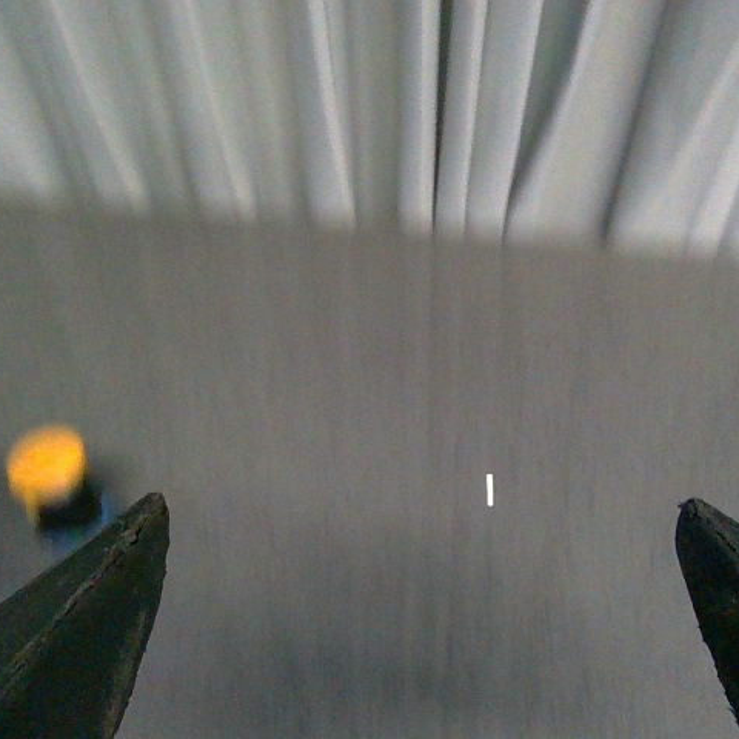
I need the distance between the fingertips and the yellow button. Reply in plain English.
=> That's about 27.9cm.
